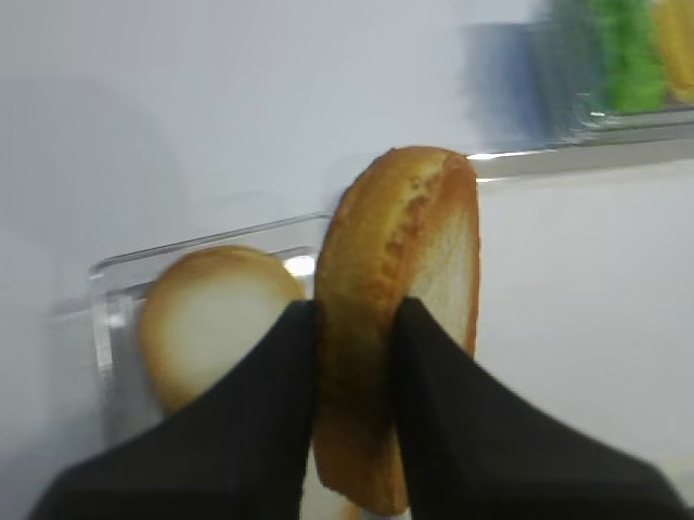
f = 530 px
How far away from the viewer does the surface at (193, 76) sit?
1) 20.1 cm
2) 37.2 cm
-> 2)
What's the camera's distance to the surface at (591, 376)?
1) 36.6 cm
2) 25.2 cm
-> 1)
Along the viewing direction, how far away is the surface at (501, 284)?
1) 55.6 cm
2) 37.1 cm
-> 2)
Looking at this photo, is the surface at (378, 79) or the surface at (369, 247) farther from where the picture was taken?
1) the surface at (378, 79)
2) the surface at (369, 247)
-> 1)
